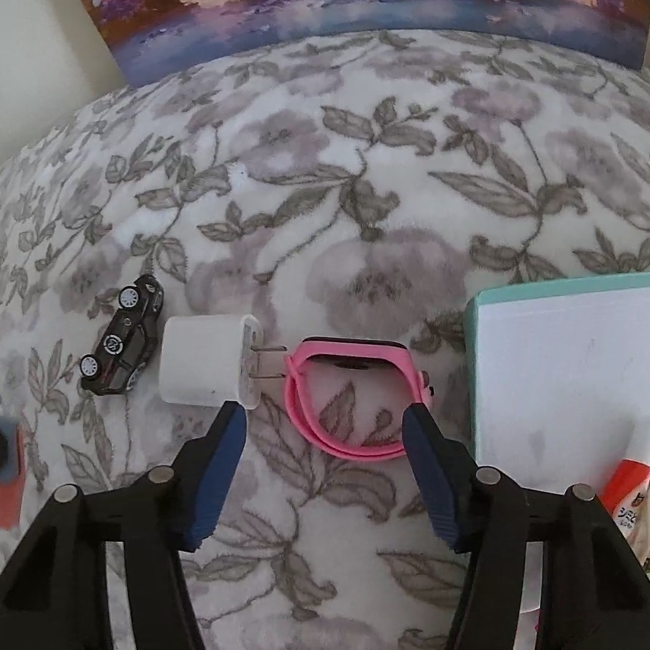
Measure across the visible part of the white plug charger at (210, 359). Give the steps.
Actual size ≈ 4.0 cm
Edge pixels: (207, 407), (213, 315)
Size in the image = √((213 − 207)² + (407 − 315)²) = 92 px
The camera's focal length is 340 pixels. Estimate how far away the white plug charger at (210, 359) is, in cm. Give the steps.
Distance = focal length × actual size ÷ size in the image = 340 × 4.0 ÷ 92 = 14.8 cm
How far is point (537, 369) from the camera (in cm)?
12.8
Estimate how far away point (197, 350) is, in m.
0.141
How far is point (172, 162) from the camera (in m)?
0.223
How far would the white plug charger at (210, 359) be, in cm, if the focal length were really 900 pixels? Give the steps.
Distance = focal length × actual size ÷ size in the image = 900 × 4.0 ÷ 92 = 39.1 cm
